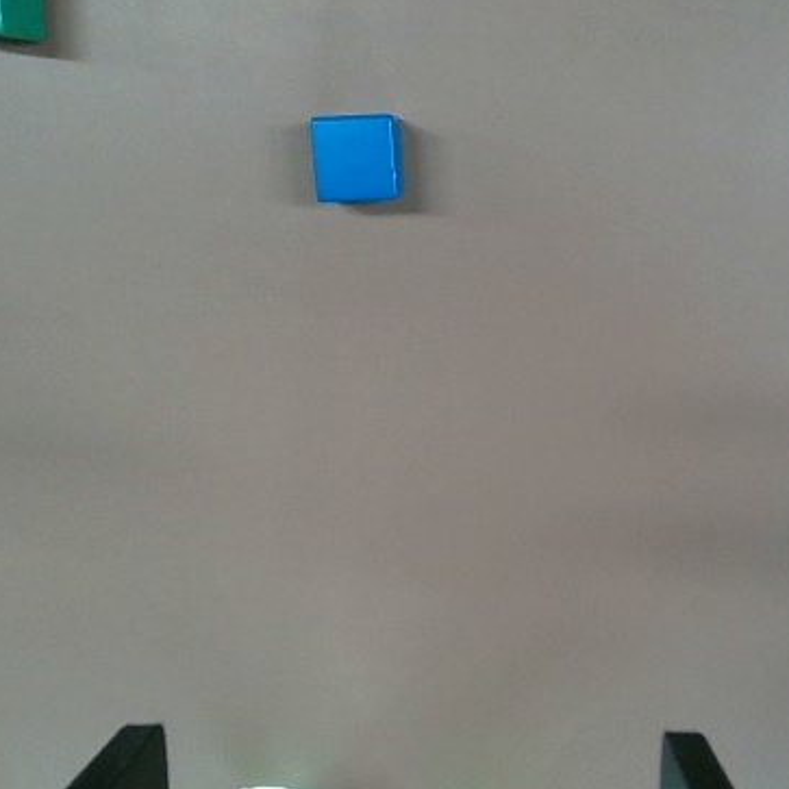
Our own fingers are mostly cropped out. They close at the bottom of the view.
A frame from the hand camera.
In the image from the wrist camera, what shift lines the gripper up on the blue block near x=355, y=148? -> left 6.0 cm / up 19.6 cm
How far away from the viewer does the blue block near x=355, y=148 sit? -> 50.3 cm
